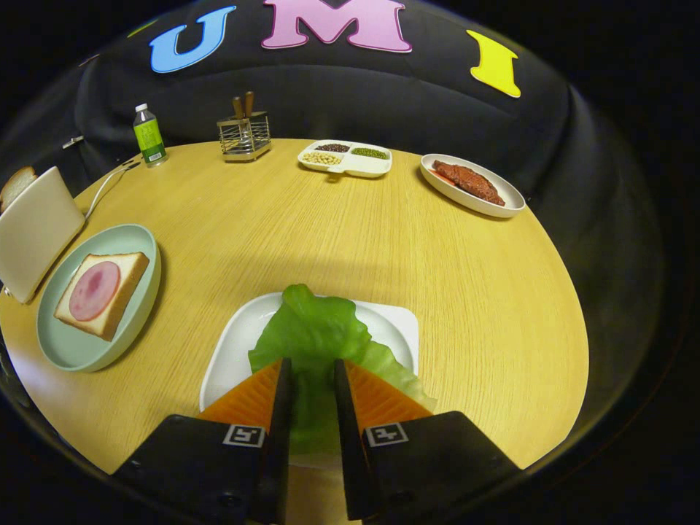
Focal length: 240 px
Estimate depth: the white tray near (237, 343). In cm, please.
About 15.3 centimeters.

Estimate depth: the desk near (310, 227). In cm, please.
About 27.0 centimeters.

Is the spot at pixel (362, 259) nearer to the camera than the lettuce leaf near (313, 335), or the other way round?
Looks like the lettuce leaf near (313, 335).

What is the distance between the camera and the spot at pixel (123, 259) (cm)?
About 16.0 centimeters from the camera.

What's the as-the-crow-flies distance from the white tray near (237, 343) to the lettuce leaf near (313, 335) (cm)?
~6.0 centimeters

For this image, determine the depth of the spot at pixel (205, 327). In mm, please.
Depth: 162 millimeters.

